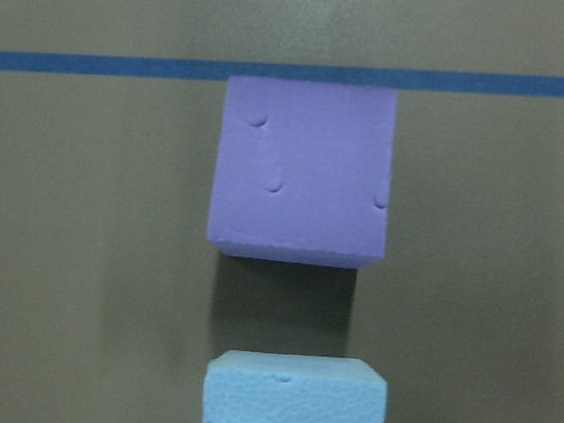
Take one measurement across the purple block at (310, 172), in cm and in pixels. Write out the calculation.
True size ~ 6.0 cm
Edge pixels: (216, 164), (390, 180)
Size in pixels = sqrt((390 - 216)**2 + (180 - 164)**2) = 175 px
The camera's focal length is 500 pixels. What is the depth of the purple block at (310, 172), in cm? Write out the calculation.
Distance from the camera = focal length * true size / size in pixels = 500 * 6.0 / 175 = 17.1 cm
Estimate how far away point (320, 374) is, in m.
0.168
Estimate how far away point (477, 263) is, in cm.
22.7
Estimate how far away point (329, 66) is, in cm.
24.5
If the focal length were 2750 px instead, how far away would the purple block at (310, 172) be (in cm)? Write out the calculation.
Distance from the camera = focal length * true size / size in pixels = 2750 * 6.0 / 175 = 94.3 cm
